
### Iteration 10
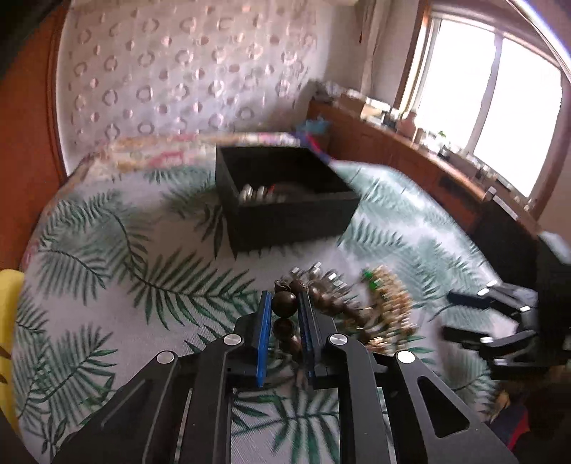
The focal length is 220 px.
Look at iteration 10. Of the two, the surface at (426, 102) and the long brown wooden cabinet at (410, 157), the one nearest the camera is the long brown wooden cabinet at (410, 157).
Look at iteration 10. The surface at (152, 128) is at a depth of 4.9ft.

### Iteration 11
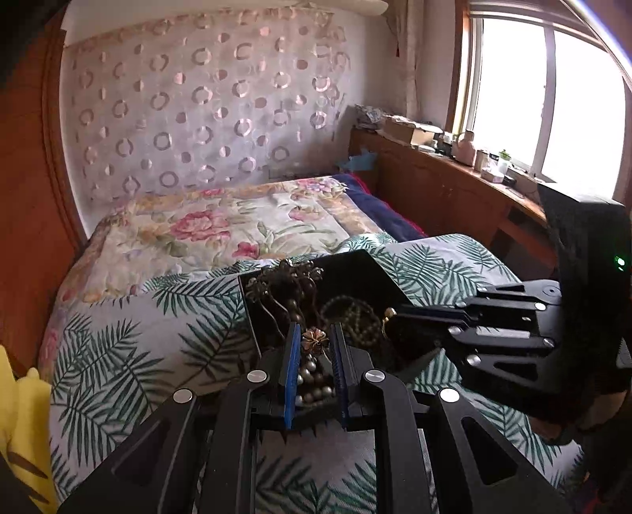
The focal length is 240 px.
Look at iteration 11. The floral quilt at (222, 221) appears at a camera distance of 3.1ft.
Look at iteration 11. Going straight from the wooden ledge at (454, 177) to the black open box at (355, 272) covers 4.4ft.
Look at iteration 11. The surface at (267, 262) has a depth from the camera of 2.4ft.
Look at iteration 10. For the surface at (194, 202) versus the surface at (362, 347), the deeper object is the surface at (194, 202).
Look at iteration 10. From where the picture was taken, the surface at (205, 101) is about 5.1ft away.
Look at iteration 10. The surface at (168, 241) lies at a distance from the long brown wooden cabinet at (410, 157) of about 4.8ft.
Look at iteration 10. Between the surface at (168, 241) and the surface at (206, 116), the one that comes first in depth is the surface at (168, 241).
